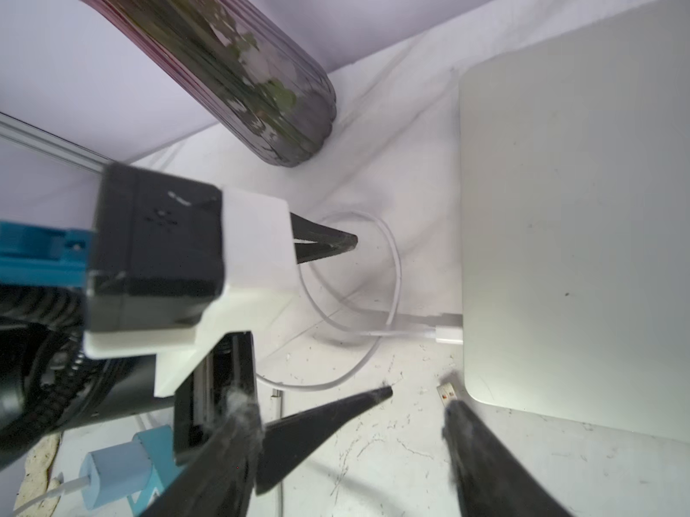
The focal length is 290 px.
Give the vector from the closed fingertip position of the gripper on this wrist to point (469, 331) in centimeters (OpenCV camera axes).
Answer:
(7.6, -0.7, 8.5)

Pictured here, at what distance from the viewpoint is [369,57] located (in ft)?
0.956

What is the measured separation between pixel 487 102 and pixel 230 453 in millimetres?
238

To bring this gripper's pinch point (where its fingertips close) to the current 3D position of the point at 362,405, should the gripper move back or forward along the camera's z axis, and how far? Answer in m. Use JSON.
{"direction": "forward", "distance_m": 0.060}

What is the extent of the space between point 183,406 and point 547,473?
190mm

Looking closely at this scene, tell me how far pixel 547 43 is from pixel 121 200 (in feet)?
0.842

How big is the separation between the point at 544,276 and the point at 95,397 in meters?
0.245

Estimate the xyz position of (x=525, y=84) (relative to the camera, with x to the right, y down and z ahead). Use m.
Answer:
(0.122, -0.110, 0.193)

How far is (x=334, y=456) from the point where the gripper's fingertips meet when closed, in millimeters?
156

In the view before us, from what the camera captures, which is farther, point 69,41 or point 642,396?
point 69,41

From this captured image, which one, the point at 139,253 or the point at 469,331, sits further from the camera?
the point at 469,331

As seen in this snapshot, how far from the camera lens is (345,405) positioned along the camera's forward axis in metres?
0.150

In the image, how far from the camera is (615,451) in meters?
0.144

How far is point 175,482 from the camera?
0.065m

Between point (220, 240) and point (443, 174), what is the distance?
0.595 ft

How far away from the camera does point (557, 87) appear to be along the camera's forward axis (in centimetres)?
18.2

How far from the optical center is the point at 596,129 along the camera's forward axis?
16.6 cm

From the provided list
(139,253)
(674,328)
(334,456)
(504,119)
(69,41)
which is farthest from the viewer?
(69,41)

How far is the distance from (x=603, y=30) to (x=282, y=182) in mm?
278

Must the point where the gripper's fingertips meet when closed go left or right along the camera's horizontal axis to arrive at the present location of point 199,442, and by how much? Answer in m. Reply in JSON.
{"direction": "left", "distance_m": 0.065}

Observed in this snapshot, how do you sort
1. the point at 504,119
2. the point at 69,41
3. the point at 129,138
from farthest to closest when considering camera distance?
the point at 129,138 > the point at 69,41 > the point at 504,119

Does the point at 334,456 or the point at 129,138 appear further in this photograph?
the point at 129,138

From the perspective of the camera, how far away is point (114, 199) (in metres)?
0.079

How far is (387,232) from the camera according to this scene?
0.236 m

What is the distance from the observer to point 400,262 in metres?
0.226

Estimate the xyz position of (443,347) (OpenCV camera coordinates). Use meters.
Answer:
(0.067, 0.056, 0.196)

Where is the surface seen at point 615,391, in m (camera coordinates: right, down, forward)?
(0.134, 0.061, 0.142)
